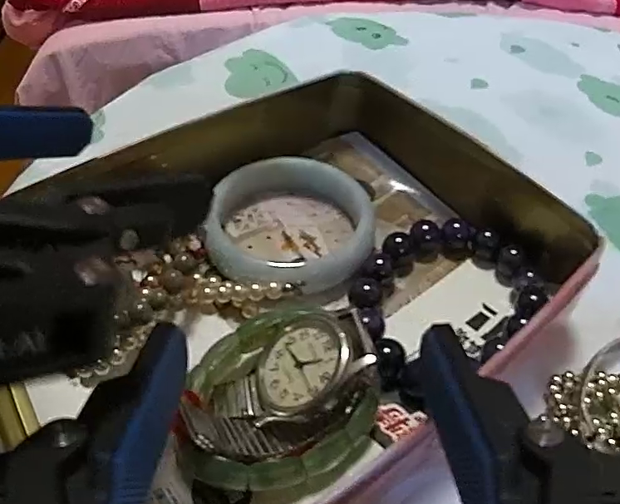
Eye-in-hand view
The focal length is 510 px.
Euclidean the open metal tin at (479, 160)–the wristwatch at (303, 366) (cm): 11.1
Euclidean the point at (545, 388)–the point at (356, 490) (cm): 9.6
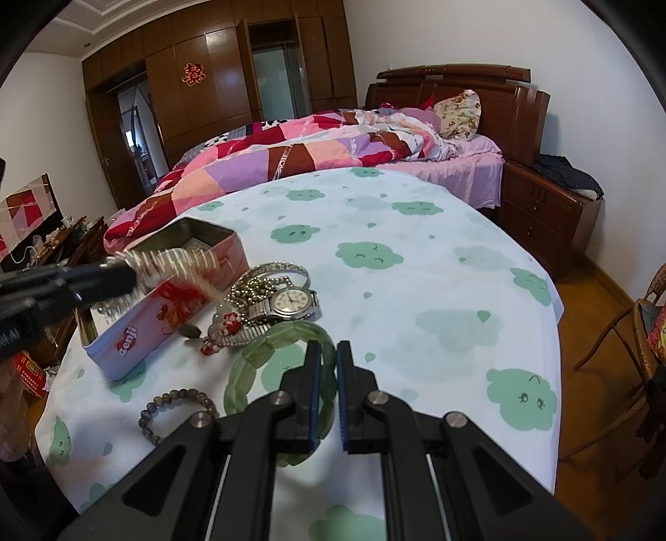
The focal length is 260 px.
Euclidean the patchwork quilt at (291, 154)–the wristwatch at (291, 303) (cm): 88.5
Euclidean the point at (114, 263)–the round table at (437, 270) (cm): 25.5
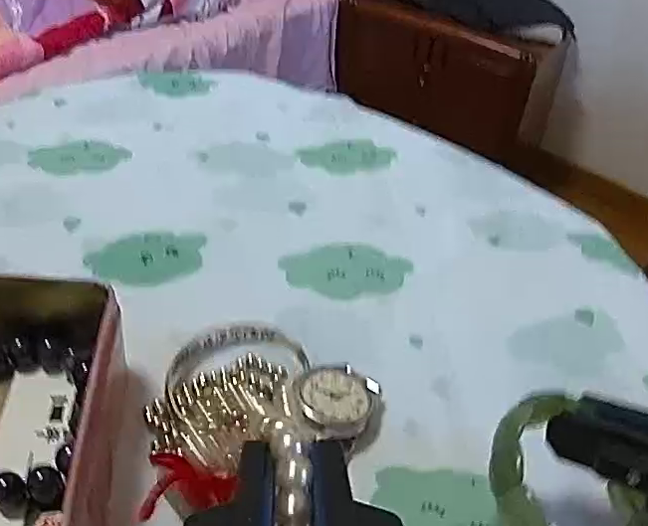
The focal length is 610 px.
Euclidean the red tassel at (183, 482)–the point at (308, 142) (cm): 28.4
Euclidean the point at (329, 393)–the point at (230, 169) (cm): 19.8
